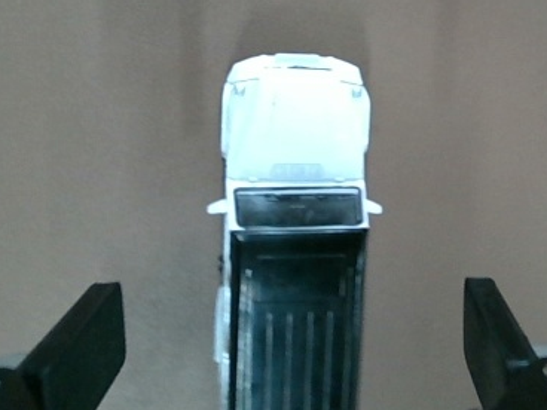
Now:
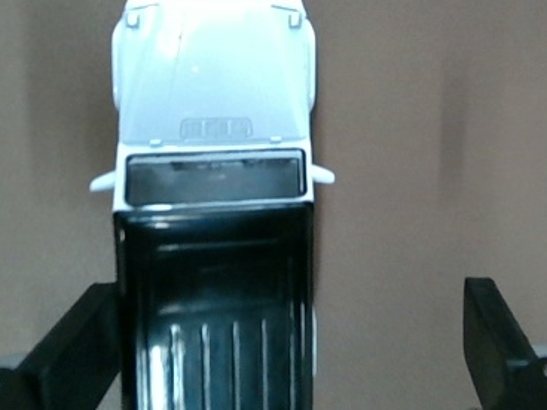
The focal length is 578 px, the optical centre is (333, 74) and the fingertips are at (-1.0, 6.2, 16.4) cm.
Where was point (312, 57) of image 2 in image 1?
[368, 117]
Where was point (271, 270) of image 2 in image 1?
[336, 275]
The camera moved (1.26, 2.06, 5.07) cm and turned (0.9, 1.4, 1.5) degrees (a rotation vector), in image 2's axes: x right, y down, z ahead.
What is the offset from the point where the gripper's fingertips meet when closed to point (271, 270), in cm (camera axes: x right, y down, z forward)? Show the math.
In image 1: (336, 275)
Lens distortion: small
Corrected for the turn = (336, 275) rotated by (-0.9, -1.4, -1.5) degrees = (327, 285)
Parallax in x = 327 − 271 = 56 px
Pixels from centre = 327 − 333 = -6 px
Depth = (focal length × move right − pixels from centre × move ahead) / parallax = (578 × 1.26 − (-6) × 5.07) / 56 = (728.28 − (-30.42)) / 56 = 758.7 / 56 = 13.5 cm
Right of the camera = (x − centre x) × depth / focal length = (271 − 333) × 13.5 / 578 = -1.4 cm
Down from the camera = (y − centre y) × depth / focal length = (270 − 74) × 13.5 / 578 = 4.6 cm
From the fingertips = (right, down, depth) − fingertips = (-1.4, 4.6, 13.5) − (-1.0, 6.2, 16.4) = (-0.4, -1.6, -2.9) cm
Is that point where the fingertips would close? no
